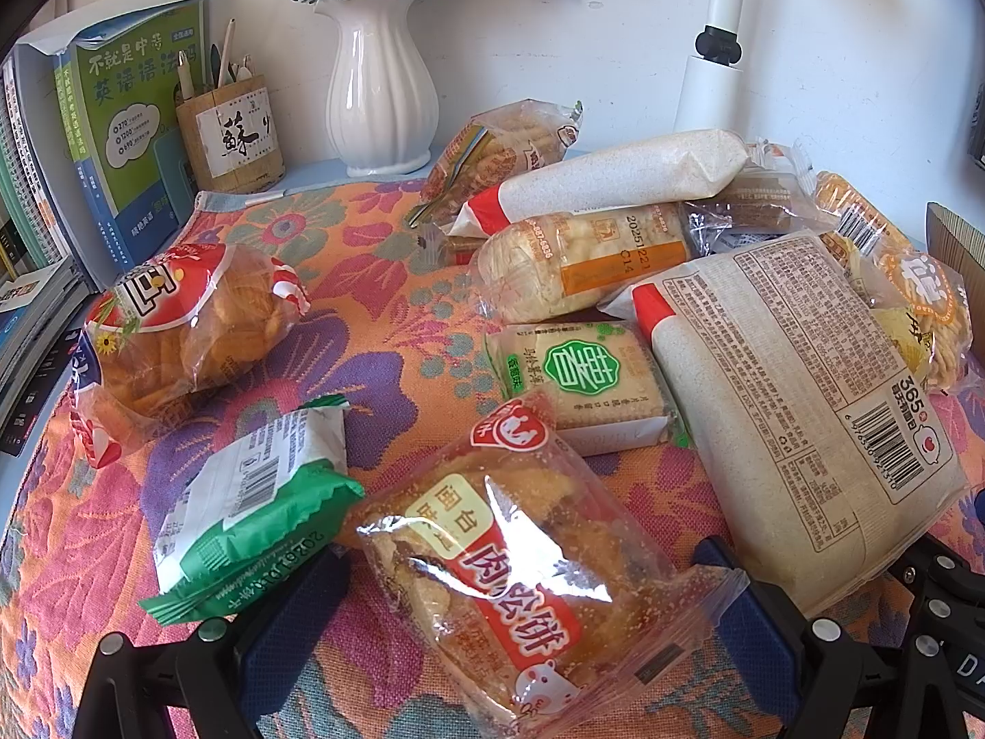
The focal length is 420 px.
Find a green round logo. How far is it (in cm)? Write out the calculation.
Location: (582, 367)
Endpoints: (545, 360), (619, 374)
Apparent size = sqrt((619 - 545)**2 + (374 - 360)**2) = 75 px
Actual size ~ 2.4 cm
Depth = focal length * actual size / apparent size = 420 * 2.4 / 75 = 13.4 cm
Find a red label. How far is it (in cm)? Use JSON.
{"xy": [514, 429], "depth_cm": 9.1}
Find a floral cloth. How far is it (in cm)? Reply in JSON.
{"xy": [373, 735], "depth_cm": 7.9}
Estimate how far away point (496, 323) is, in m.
0.159
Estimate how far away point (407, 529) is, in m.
0.084
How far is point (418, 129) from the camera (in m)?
0.268
